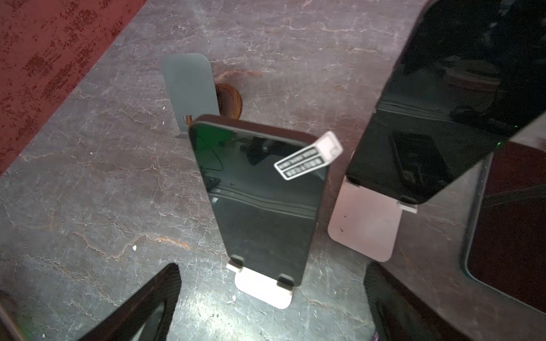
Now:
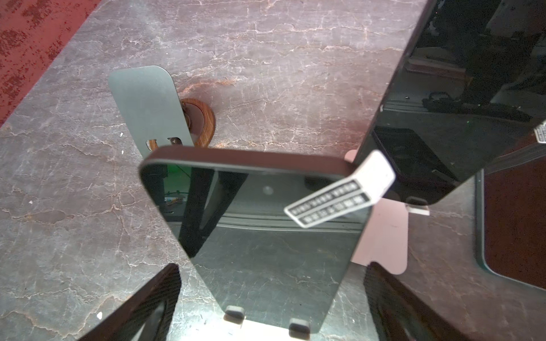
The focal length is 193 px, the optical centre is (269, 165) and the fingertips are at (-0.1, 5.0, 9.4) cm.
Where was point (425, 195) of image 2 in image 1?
[417, 195]
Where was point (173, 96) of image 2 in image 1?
[209, 80]
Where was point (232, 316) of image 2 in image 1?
[235, 262]
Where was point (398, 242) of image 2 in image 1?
[388, 235]
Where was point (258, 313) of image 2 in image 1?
[256, 264]
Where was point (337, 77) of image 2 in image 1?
[359, 79]
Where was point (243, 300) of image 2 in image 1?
[245, 253]
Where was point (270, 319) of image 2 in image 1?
[263, 268]
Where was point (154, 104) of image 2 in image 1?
[194, 84]
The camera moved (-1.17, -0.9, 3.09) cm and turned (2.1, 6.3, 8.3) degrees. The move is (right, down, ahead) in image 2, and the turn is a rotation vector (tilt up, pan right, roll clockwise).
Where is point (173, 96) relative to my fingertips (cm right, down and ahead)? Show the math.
Same point in image 1: (209, 80)
Lens distortion: small
With the camera's turn undone = (209, 80) rotated by (-2.1, -6.3, -8.3) degrees = (174, 96)
Shift in x = 174 − 173 = 1 px, too small to triangulate
Depth by eye ≈ 20.0 cm
Right of the camera ≈ -10.1 cm
Down from the camera ≈ -6.7 cm
Offset = (right, down, depth) − fingertips = (-10.1, -6.7, 20.0) − (-0.1, 5.0, 9.4) = (-10.0, -11.7, 10.6) cm
Between the fingers? no
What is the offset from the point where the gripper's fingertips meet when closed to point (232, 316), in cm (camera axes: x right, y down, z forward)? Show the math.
Same point in image 1: (235, 262)
Lens distortion: small
With the camera's turn undone = (235, 262) rotated by (-2.1, -6.3, -8.3) degrees = (227, 279)
Shift in y = 279 − 316 = -37 px
Pixels from centre = 279 − 165 = 114 px
Depth = (focal length × move down − pixels from centre × move ahead) / shift = (193 × (-0.9) − 114 × 3.09) / (-37) = (-173.7 − 352.26) / (-37) = -525.96 / (-37) = 14.2 cm
Right of the camera ≈ -2.7 cm
Down from the camera ≈ 10.5 cm
Offset = (right, down, depth) − fingertips = (-2.7, 10.5, 14.2) − (-0.1, 5.0, 9.4) = (-2.6, 5.5, 4.8) cm
Between the fingers? no
